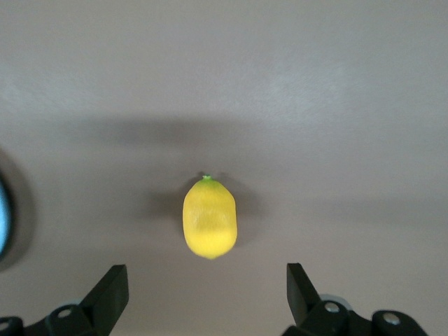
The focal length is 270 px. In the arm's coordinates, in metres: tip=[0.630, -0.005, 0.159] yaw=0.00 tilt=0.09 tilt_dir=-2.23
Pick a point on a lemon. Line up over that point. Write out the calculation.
Lemon: at (208, 218)
Where the gripper would land: (220, 205)
Error right in the image ≈ -0.012 m
Error up in the image ≈ -0.011 m
Image right, in the arm's axes = (cos(yaw), sin(yaw)) = (cos(0.00), sin(0.00)) = (1.000, 0.000)
Image up, in the arm's axes = (-sin(yaw), cos(yaw)) = (0.000, 1.000)
Move = error right × image right + error up × image up = -0.012 × (1.000, 0.000) + (-0.011) × (0.000, 1.000) = (-0.012, -0.011) m
Goal = tip + move = (0.630, -0.005) + (-0.012, -0.011) = (0.618, -0.016) m
Length of the move = √((-0.012)² + (-0.011)²) = 0.016 m
Lined up before the move (within 0.02 m)? 0.016 < 0.02, so yes
